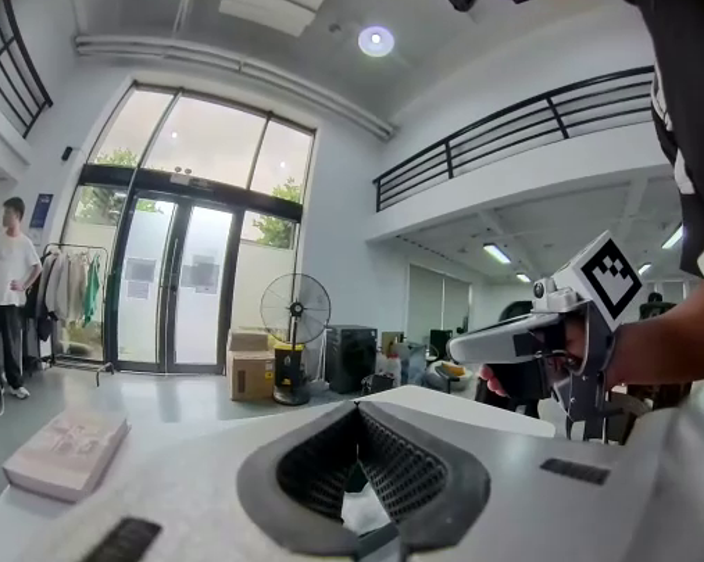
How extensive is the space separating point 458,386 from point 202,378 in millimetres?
4069

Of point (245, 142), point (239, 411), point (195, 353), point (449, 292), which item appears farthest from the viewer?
point (449, 292)

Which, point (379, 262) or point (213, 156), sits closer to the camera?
point (213, 156)

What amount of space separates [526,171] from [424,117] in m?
2.581

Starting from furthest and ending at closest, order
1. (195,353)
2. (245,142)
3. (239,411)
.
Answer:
(245,142) > (195,353) > (239,411)

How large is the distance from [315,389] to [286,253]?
2.186 metres

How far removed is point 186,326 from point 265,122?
3758mm

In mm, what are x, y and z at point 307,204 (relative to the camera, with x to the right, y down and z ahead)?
(-745, -1295, 3417)

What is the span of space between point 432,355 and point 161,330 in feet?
16.854

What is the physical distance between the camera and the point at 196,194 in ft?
8.435

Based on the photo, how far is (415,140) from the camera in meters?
3.514

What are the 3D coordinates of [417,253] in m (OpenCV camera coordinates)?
(1.536, -0.670, 4.814)

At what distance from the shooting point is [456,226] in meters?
3.437

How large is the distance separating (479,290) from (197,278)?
7.683 metres

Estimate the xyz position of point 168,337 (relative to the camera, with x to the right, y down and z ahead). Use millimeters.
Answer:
(-2522, 730, 2264)

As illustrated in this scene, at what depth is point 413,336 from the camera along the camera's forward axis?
4549 mm

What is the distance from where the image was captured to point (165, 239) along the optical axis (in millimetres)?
2347

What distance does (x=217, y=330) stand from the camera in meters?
2.674

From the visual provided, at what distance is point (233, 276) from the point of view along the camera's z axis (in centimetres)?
287.1

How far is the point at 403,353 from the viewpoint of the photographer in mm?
3597

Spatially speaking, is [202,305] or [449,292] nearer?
[202,305]

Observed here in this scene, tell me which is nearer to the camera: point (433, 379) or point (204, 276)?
point (204, 276)

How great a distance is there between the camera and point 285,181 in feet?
11.441
